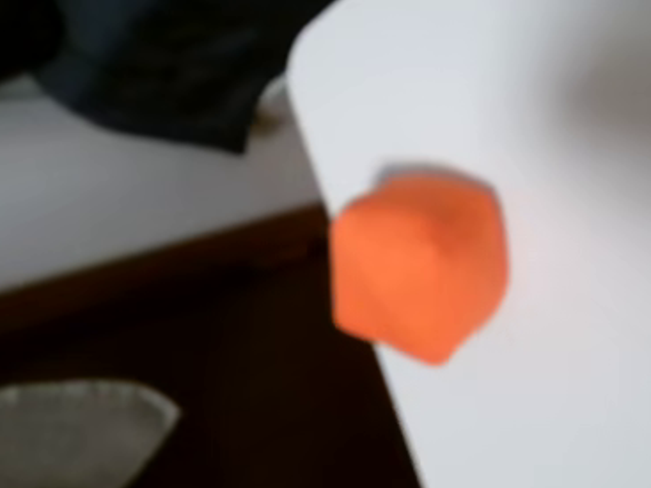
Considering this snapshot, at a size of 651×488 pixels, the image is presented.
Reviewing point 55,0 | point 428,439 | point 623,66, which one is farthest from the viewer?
point 55,0

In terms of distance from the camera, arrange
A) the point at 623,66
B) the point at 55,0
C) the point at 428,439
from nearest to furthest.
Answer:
1. the point at 623,66
2. the point at 428,439
3. the point at 55,0

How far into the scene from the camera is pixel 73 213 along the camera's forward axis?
0.676 meters

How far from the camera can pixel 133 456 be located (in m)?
0.643

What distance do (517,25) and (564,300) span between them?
120 mm

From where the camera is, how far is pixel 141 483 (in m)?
0.629

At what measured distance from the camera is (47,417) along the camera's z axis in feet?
2.042

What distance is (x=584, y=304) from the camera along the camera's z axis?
26.0 cm

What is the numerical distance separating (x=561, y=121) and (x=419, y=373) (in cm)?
15.7

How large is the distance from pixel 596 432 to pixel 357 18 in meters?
0.225

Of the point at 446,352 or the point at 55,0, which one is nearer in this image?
the point at 446,352

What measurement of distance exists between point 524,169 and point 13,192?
0.553 m

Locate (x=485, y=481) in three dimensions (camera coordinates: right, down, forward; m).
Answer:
(0.083, 0.123, 0.321)

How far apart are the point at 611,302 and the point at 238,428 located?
51.1 centimetres

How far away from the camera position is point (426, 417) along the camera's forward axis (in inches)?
13.35

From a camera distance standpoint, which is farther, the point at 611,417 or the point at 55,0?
the point at 55,0

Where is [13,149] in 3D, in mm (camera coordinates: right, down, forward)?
(-320, -97, 650)

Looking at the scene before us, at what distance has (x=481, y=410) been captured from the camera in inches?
12.29

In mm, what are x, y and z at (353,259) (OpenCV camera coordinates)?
(13, 7, 271)

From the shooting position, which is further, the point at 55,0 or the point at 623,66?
the point at 55,0

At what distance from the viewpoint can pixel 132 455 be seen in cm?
64.3

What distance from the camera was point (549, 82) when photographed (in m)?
0.247

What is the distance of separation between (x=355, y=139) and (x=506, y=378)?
0.144m
